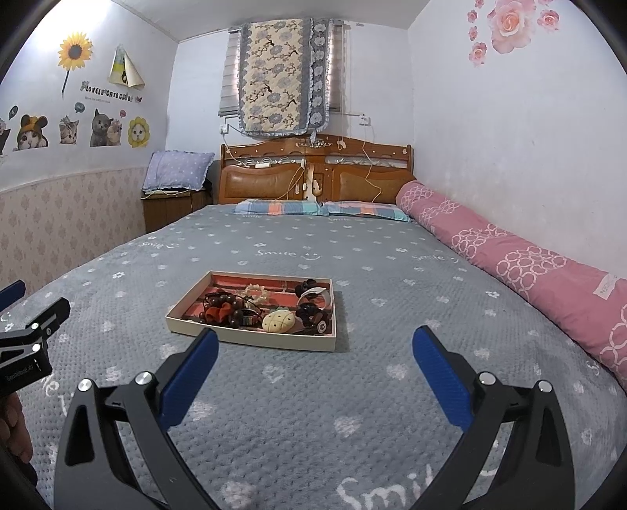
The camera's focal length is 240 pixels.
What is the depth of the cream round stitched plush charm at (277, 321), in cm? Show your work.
True size ≈ 6.2 cm
Endpoints: (262, 321), (295, 321)
Size in the image = 295 − 262 = 33 px
Depth = focal length × true size / size in the image = 240 × 6.2 / 33 = 45.1 cm
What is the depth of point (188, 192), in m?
1.793
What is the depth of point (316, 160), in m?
2.038
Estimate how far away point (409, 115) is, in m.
1.902
